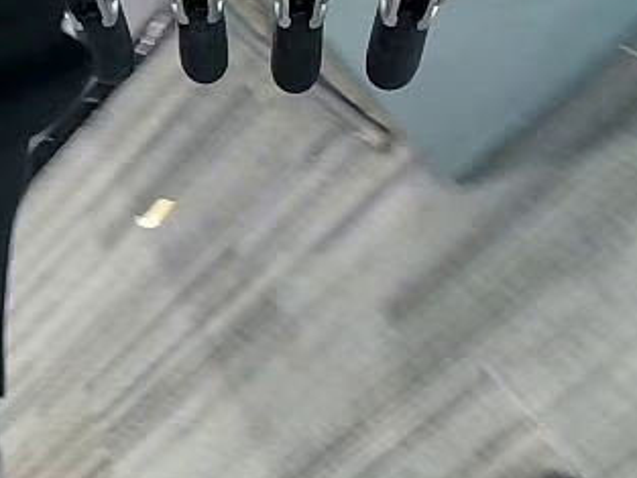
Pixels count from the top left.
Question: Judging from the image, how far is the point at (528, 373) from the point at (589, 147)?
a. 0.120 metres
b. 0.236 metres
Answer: b

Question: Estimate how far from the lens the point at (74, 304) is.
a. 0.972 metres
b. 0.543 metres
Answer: a

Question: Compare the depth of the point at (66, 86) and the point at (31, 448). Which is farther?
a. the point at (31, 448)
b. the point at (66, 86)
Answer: a

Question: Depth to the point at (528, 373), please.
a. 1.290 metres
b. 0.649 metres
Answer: b

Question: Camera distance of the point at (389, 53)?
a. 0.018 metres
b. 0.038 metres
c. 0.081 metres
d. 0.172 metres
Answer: d

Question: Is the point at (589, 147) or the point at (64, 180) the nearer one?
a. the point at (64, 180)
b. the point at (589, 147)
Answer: b

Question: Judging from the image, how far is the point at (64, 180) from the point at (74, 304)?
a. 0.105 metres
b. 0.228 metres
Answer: b

